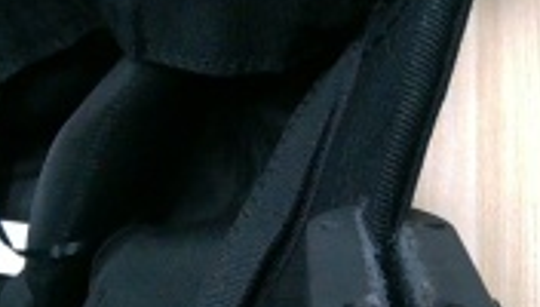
Q: Which of the surface at x=210, y=19 and the surface at x=329, y=219 is the camera farther from? Answer in a sentence.
A: Out of the surface at x=210, y=19 and the surface at x=329, y=219, the one further from the camera is the surface at x=210, y=19.
Q: How far from the camera would you say the surface at x=339, y=250 is (millimetres)? Answer in a sentence.
A: The depth of the surface at x=339, y=250 is 104 mm.
Q: please estimate depth for the surface at x=332, y=1
[millimetres] Answer in a sentence.
A: Seen from the camera, the surface at x=332, y=1 lies at a depth of 219 mm.
Q: farther from camera: the surface at x=234, y=268 or the surface at x=105, y=247? Answer in a sentence.
A: Seen from the camera, of the surface at x=234, y=268 and the surface at x=105, y=247 the further one is the surface at x=105, y=247.
Q: Work out how far the surface at x=56, y=228 is from the camera's viewpoint. [millimetres] Answer in a sentence.
A: From where the picture was taken, the surface at x=56, y=228 is about 262 mm away.
Q: How much is the distance from the surface at x=329, y=219 to the surface at x=234, y=268 (millimetres)? Answer in a sentence.
A: Taking depth into account, the surface at x=329, y=219 and the surface at x=234, y=268 are 63 mm apart.
